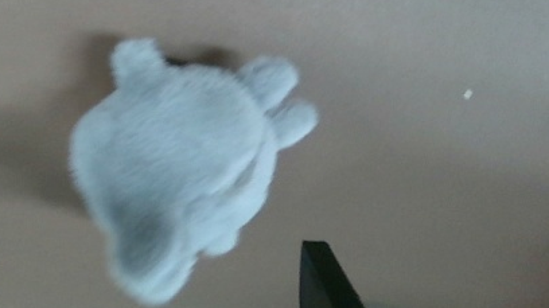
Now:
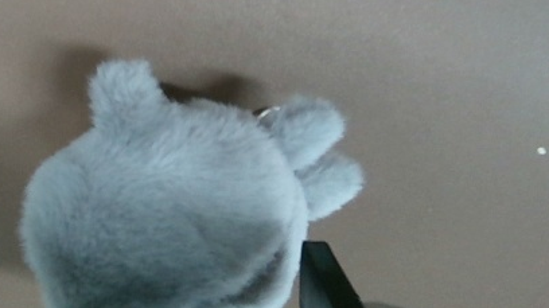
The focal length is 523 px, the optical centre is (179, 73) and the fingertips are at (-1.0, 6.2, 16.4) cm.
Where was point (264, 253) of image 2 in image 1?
[243, 160]
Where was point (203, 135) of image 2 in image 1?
[194, 86]
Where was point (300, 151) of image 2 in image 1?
[266, 95]
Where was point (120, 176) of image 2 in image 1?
[139, 116]
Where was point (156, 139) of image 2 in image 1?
[162, 90]
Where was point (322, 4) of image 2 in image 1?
out of view
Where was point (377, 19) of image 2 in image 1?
out of view
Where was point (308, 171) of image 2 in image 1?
[276, 112]
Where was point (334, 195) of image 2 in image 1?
[296, 129]
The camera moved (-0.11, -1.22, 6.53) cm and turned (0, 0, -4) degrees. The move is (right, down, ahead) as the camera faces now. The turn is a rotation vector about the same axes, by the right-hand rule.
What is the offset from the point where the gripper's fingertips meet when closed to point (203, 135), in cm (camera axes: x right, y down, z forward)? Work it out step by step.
In image 1: (194, 86)
Lens distortion: small
With the camera's turn undone = (194, 86) rotated by (0, 0, 4) degrees = (193, 87)
Disparity in y = 87 − 135 = -48 px
Pixels from centre = 87 − 73 = 14 px
Depth = (focal length × move down − pixels from centre × move ahead) / disparity = (523 × (-1.22) − 14 × 6.53) / (-48) = (-638.06 − 91.42) / (-48) = -729.48 / (-48) = 15.2 cm
Right of the camera = (x − centre x) × depth / focal length = (203 − 179) × 15.2 / 523 = 0.7 cm
Down from the camera = (y − centre y) × depth / focal length = (135 − 73) × 15.2 / 523 = 1.8 cm
Offset = (right, down, depth) − fingertips = (0.7, 1.8, 15.2) − (-1.0, 6.2, 16.4) = (1.7, -4.4, -1.2) cm
Between the fingers? no
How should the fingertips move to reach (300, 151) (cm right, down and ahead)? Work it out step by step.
In image 1: (266, 95)
Lens distortion: small
With the camera's turn undone = (266, 95) rotated by (0, 0, 4) degrees = (264, 101)
Disparity in y = 101 − 151 = -50 px
Pixels from centre = 101 − 73 = 28 px
Depth = (focal length × move down − pixels from centre × move ahead) / disparity = (523 × (-1.22) − 28 × 6.53) / (-50) = (-638.06 − 182.84) / (-50) = -820.9 / (-50) = 16.4 cm
Right of the camera = (x − centre x) × depth / focal length = (300 − 179) × 16.4 / 523 = 3.8 cm
Down from the camera = (y − centre y) × depth / focal length = (151 − 73) × 16.4 / 523 = 2.4 cm
Offset = (right, down, depth) − fingertips = (3.8, 2.4, 16.4) − (-1.0, 6.2, 16.4) = (4.8, -3.8, 0.0) cm
Between the fingers? no
